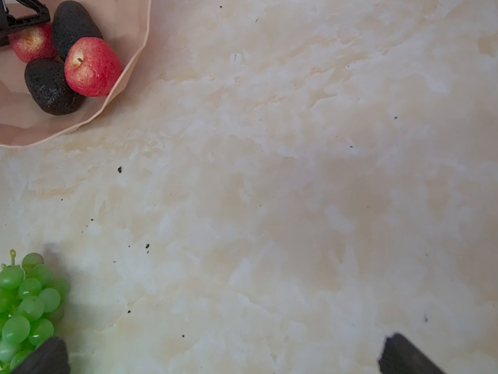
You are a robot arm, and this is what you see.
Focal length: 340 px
To get rid of the apple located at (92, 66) with a single half-width crop, which side should I cut away, left or right? Left
If the photo were mistakenly rotated 180 degrees and then flipped left-to-right, which side of centre would the apple be on, right or left? Left
If you pull the avocado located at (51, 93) toward the centre of the photo, on which side of it are you, left or right? Right
